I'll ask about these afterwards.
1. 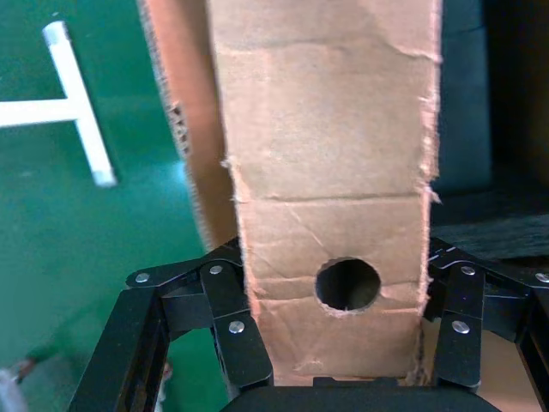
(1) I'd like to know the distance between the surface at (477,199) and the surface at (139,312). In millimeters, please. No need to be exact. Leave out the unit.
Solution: 372
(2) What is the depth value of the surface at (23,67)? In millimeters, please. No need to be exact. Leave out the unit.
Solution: 1242
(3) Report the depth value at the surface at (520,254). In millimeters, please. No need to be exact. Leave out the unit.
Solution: 329
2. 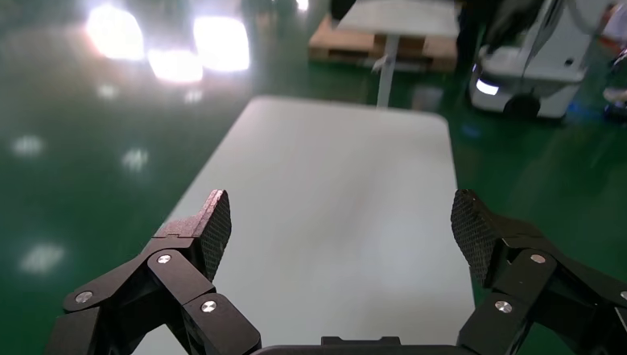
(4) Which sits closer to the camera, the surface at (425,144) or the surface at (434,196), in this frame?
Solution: surface at (434,196)
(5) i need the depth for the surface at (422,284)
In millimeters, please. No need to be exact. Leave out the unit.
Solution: 592
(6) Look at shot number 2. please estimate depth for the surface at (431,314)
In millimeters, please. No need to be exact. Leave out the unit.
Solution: 556
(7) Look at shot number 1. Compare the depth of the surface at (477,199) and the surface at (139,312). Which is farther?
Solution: surface at (477,199)
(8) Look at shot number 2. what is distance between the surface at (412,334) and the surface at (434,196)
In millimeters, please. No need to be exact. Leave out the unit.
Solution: 299
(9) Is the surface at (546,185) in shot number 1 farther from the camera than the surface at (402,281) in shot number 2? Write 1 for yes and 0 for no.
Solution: 0
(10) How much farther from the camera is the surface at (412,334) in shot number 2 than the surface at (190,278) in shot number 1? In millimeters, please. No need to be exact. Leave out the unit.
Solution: 407
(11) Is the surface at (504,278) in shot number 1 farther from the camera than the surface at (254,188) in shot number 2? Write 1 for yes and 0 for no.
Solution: 0
